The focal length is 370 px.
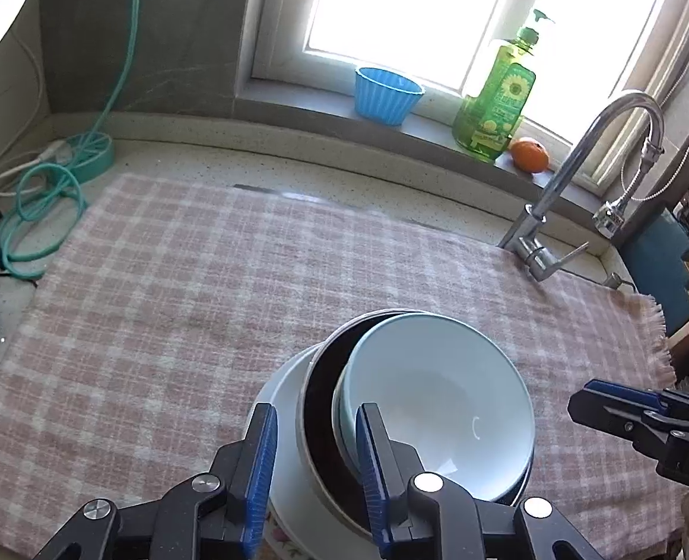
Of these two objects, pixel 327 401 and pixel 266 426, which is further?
pixel 327 401

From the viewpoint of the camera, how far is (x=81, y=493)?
176 mm

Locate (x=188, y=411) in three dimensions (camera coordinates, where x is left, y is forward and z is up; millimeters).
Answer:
(117, 244, -98)

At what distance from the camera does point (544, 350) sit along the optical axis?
1.277 ft

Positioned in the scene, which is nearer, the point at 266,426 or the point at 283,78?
the point at 266,426

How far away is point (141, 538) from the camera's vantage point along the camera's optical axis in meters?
0.052

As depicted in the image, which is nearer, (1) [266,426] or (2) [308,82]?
(1) [266,426]

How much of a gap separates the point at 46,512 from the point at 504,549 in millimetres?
288

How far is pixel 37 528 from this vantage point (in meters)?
0.143

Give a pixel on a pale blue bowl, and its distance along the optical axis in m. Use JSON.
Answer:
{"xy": [443, 394], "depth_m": 0.183}

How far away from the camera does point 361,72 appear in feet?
1.728

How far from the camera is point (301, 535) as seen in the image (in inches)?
6.44

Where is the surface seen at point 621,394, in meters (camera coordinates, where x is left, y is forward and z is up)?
(-0.173, 0.169, -0.063)

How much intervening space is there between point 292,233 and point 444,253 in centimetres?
19.1

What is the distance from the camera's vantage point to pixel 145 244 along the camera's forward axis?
0.331 meters

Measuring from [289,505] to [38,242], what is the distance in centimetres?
41.8

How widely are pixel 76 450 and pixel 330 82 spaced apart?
2.070 feet

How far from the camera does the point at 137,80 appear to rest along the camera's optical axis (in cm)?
44.2
